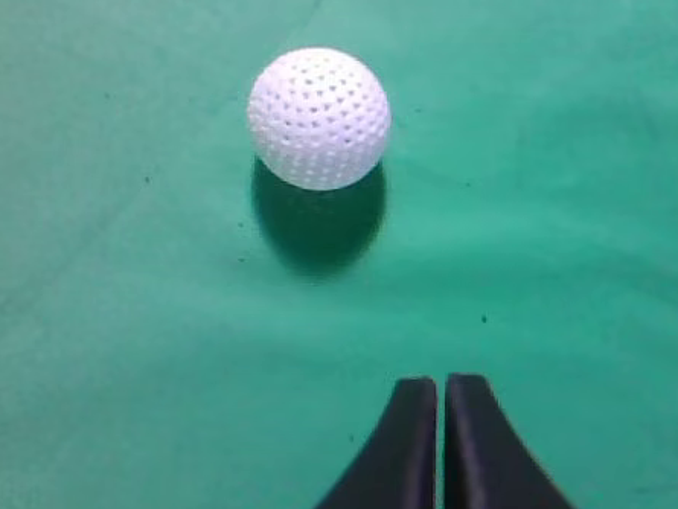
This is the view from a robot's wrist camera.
How far does the hand have to reach forward to get level with the ball in centimeters? -> 9.1 cm
How far do the fingertips need to slide left or right to match up with the ball in centimeters? -> Left 3.2 cm
